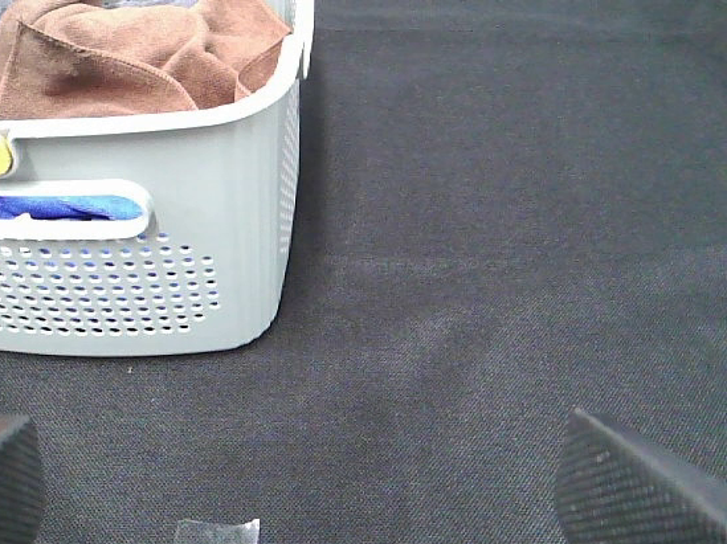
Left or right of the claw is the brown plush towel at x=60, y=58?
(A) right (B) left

B

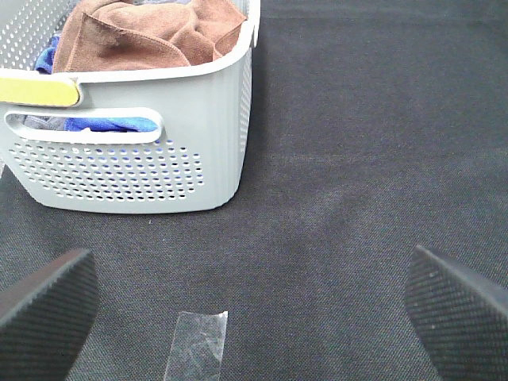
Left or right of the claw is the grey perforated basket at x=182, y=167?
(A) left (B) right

A

